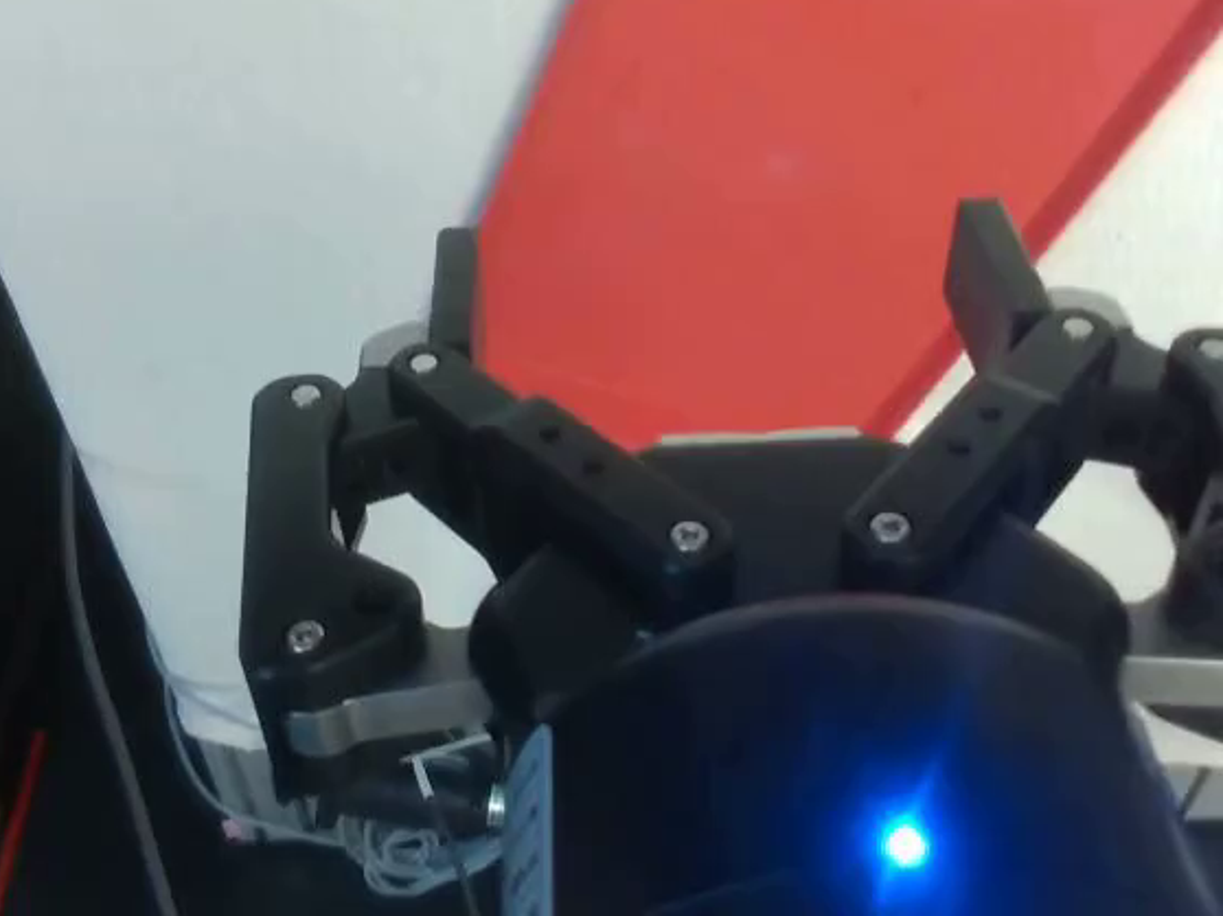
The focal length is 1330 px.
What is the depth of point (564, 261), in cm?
65.3
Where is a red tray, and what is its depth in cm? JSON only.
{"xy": [812, 55], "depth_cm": 57.6}
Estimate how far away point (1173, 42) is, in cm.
56.9
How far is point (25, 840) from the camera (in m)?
1.125
